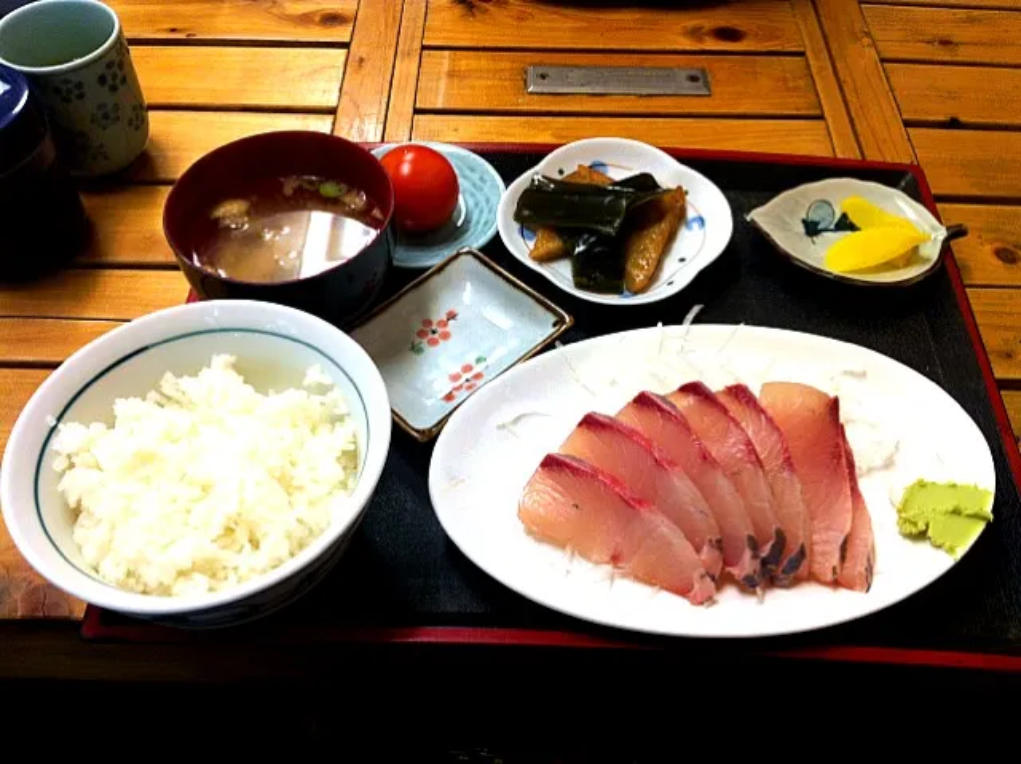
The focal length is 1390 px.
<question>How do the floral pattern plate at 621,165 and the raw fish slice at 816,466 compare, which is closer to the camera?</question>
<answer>The raw fish slice</answer>
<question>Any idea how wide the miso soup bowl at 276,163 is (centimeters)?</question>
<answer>11.0 centimeters</answer>
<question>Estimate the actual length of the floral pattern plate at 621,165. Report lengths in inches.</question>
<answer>4.8 inches</answer>
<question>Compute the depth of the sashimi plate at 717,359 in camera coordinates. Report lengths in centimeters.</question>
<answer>67.0 centimeters</answer>
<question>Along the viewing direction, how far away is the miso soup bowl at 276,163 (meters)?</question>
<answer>0.695 meters</answer>
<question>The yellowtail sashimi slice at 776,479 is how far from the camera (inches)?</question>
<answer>23.9 inches</answer>
